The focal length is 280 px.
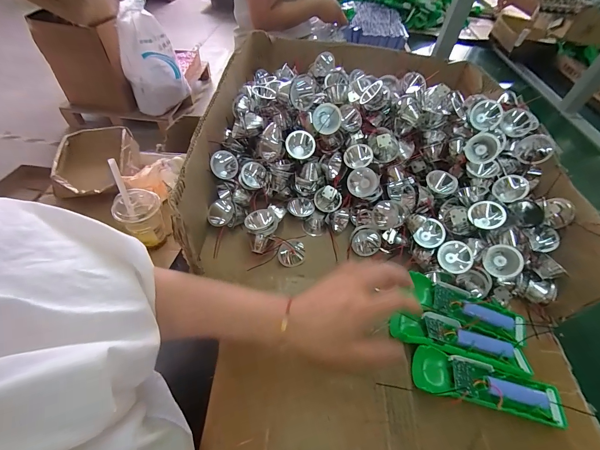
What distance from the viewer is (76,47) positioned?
1148 millimetres

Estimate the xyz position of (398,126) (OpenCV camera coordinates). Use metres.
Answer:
(0.150, -0.151, 0.430)

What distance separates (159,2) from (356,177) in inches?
91.98

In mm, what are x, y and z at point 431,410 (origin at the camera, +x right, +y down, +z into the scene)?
(150, 212, 322)

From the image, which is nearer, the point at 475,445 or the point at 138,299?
the point at 138,299

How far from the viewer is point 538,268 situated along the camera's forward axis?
36.7cm

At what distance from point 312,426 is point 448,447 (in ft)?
0.479

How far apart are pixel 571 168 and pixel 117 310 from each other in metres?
1.170

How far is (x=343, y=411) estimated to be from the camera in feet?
1.034

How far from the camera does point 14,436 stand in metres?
0.134

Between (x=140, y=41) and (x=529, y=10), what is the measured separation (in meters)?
1.480

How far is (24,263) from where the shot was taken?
0.580 feet

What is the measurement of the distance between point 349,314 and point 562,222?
329 mm

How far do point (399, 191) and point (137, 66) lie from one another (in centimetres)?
134.5

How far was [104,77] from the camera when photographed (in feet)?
4.229

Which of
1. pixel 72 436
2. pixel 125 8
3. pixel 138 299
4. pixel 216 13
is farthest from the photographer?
pixel 216 13

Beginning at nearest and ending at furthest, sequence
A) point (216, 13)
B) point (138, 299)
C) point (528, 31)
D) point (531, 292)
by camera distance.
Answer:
point (138, 299) → point (531, 292) → point (528, 31) → point (216, 13)

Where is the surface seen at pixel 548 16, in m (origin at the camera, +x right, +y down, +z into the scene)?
(0.663, -0.556, 0.752)

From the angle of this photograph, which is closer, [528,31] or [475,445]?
[475,445]

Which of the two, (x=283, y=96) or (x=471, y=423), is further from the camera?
(x=283, y=96)

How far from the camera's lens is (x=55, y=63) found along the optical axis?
1.231 metres

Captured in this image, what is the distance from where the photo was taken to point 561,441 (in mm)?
293

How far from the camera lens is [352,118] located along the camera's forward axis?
1.396 ft
